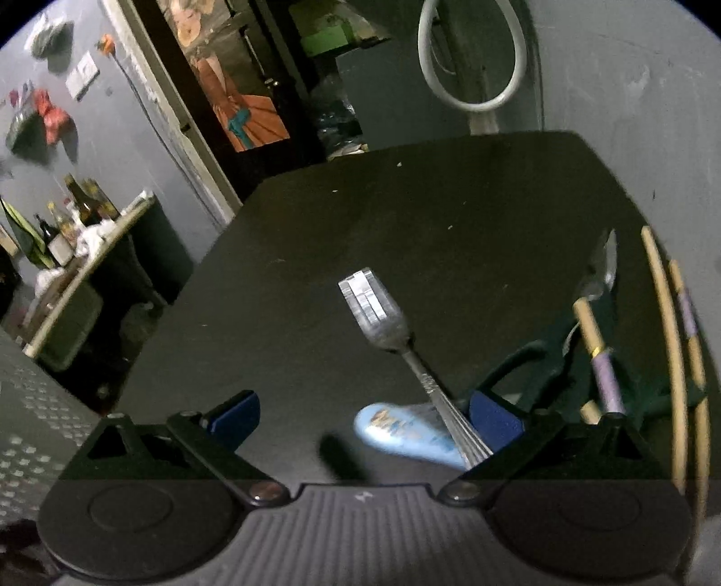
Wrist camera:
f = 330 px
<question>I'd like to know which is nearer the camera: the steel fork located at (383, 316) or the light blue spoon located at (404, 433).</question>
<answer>The light blue spoon is closest.</answer>
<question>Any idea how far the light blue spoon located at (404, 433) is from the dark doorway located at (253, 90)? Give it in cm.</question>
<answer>~170.1 centimetres</answer>
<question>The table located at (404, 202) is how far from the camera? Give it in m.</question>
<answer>0.319 metres.</answer>
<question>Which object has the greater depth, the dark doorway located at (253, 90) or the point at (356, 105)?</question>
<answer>The dark doorway located at (253, 90), I'd say.</answer>
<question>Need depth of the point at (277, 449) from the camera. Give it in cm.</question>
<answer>I'd say 18.4 centimetres.</answer>
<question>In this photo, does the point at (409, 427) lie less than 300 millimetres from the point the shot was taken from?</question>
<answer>yes</answer>
